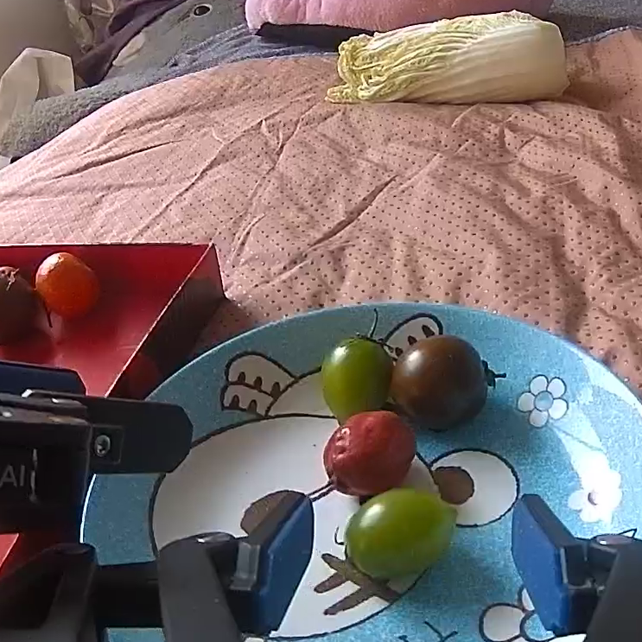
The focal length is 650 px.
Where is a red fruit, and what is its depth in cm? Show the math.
Position in the image: (369, 457)
Edge pixels: (323, 454), (415, 454)
Span in pixels = 415 - 323 = 92 px
Actual span ~ 3.3 cm
Depth = focal length * actual span / span in pixels = 650 * 3.3 / 92 = 23.3 cm
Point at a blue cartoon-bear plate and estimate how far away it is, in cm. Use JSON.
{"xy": [561, 429], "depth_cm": 25.0}
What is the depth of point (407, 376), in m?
0.251
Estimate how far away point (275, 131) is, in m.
0.497
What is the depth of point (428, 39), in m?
0.493
